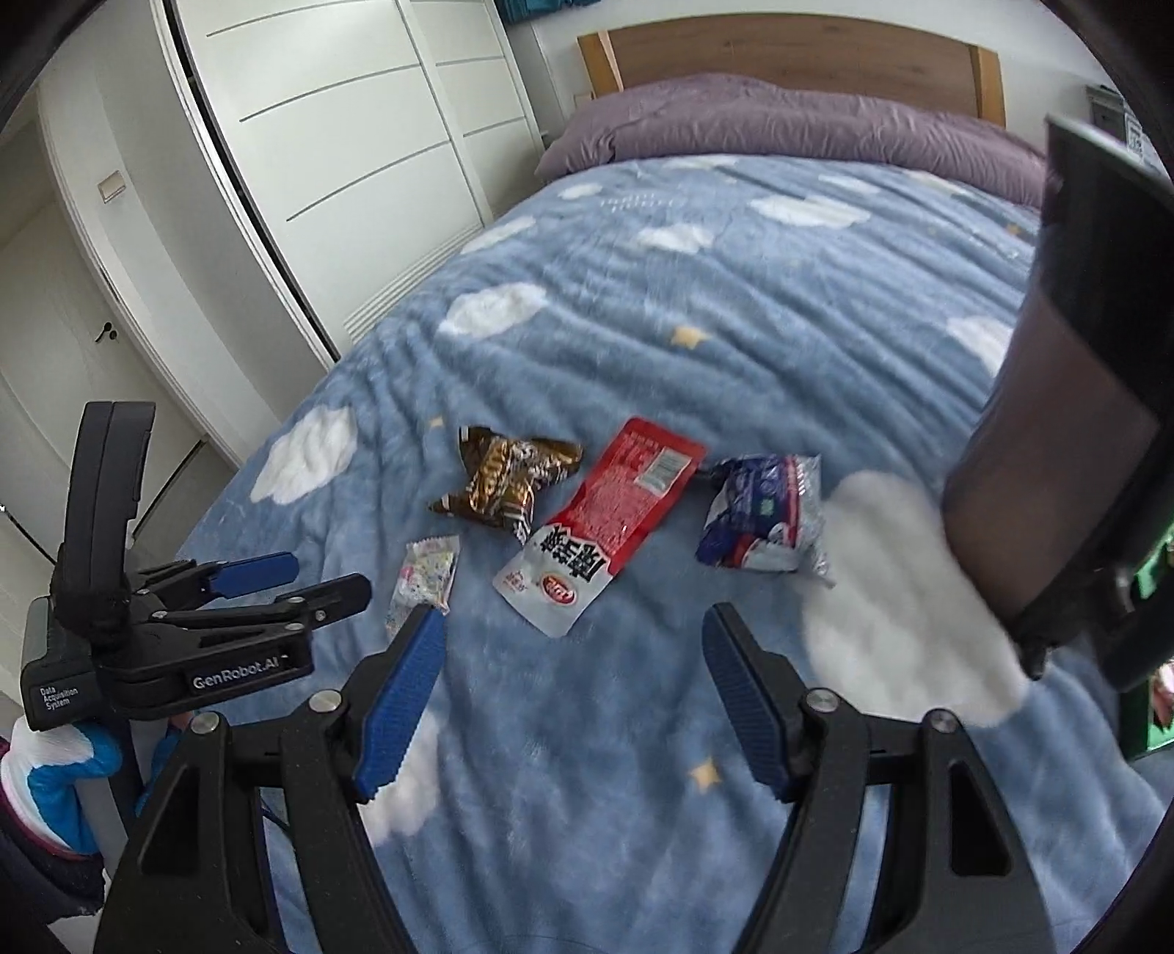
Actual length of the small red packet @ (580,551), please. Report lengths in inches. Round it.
6 inches, roughly.
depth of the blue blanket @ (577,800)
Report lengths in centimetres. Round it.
It's roughly 18 centimetres from the lens.
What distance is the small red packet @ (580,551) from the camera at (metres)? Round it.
0.25 metres from the camera.
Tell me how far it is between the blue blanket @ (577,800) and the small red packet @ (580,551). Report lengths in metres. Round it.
It comes to 0.14 metres.
